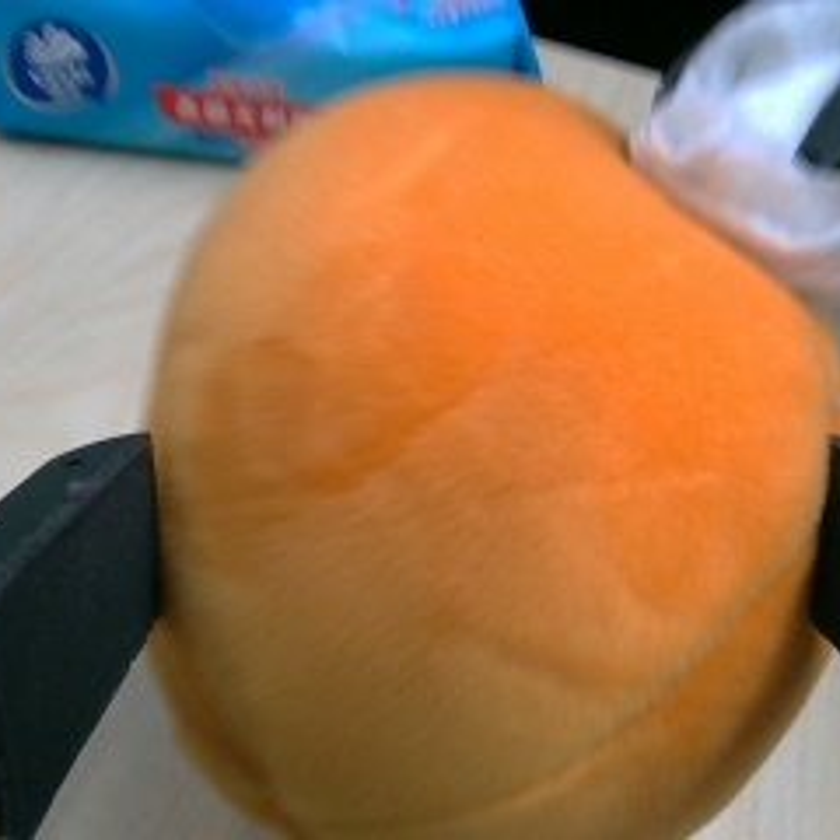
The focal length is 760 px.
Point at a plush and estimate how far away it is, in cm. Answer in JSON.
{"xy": [502, 400], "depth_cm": 8.0}
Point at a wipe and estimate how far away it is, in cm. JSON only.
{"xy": [173, 78], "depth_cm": 25.3}
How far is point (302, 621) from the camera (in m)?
0.080
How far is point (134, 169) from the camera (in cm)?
27.3
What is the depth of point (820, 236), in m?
0.105
